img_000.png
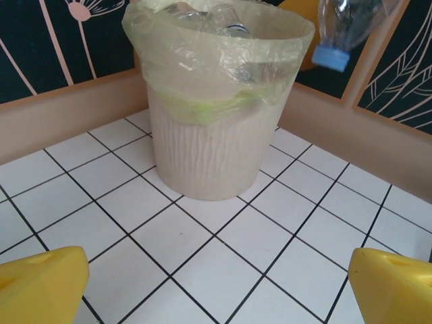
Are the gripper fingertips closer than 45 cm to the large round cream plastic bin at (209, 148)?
Yes
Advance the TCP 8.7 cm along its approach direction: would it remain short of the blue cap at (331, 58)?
Yes
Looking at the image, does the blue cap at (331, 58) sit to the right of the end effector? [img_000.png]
Yes
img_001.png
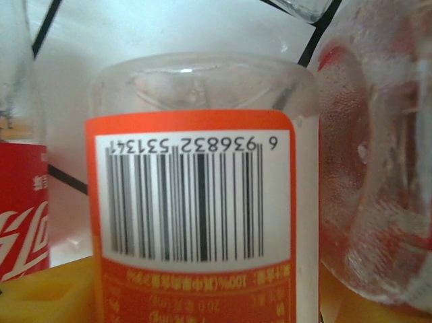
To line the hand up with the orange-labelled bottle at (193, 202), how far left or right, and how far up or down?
Left: 0.6 cm; up: 4.6 cm
